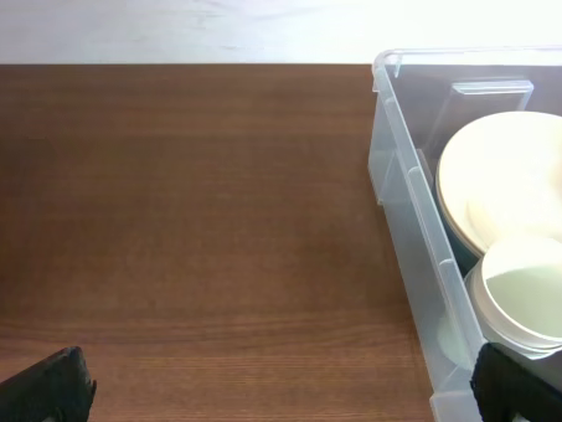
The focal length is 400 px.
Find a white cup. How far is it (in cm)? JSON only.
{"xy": [535, 286], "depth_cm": 27.5}
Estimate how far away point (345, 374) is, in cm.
35.6
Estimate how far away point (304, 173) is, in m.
0.484
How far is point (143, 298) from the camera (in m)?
0.389
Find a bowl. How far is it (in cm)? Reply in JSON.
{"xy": [540, 179], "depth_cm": 43.9}
